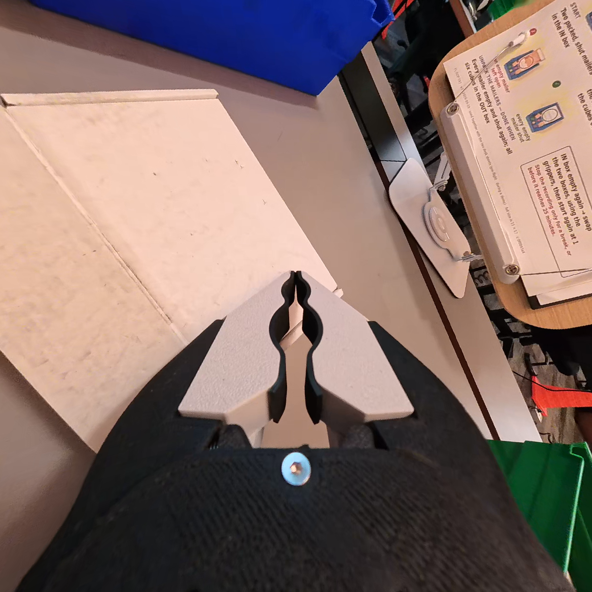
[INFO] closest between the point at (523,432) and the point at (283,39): the point at (283,39)
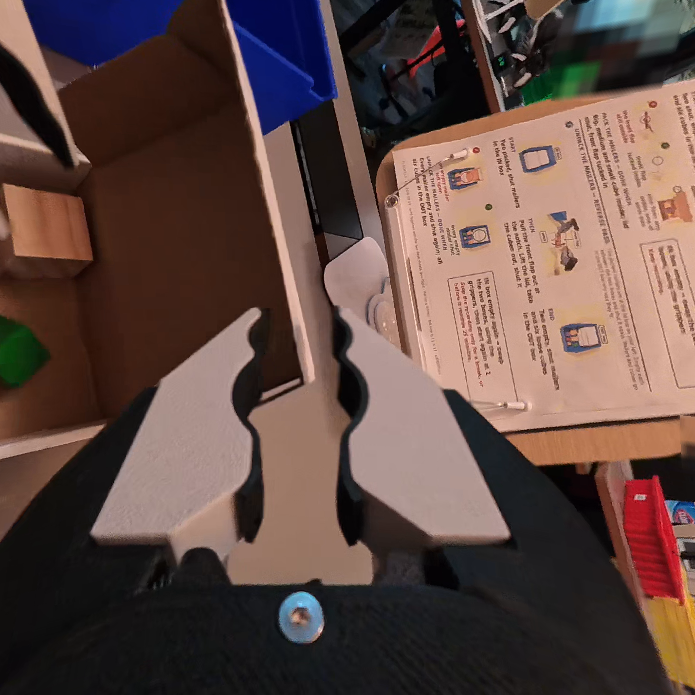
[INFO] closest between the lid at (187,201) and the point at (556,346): the lid at (187,201)
